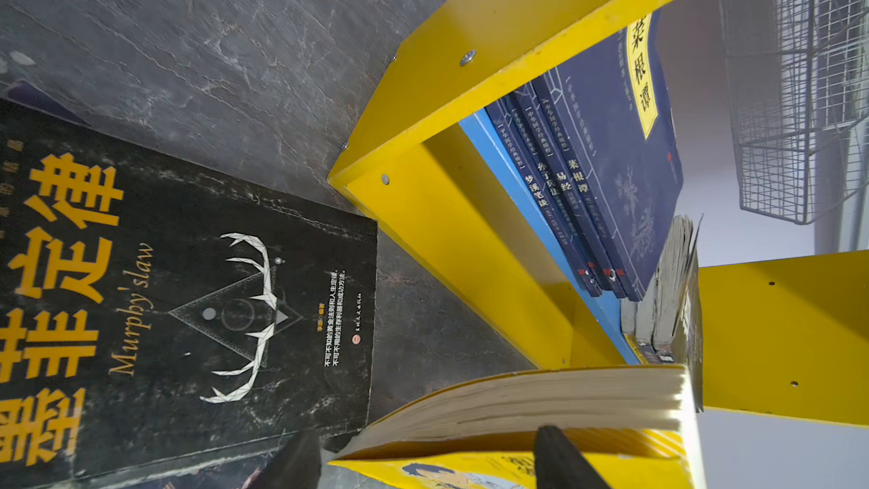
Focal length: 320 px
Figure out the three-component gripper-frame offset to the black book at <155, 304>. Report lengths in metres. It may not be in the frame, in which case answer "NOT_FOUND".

Left: 0.128 metres / up: 0.000 metres / forward: 0.073 metres.

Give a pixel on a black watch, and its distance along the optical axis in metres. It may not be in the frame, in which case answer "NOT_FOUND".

NOT_FOUND

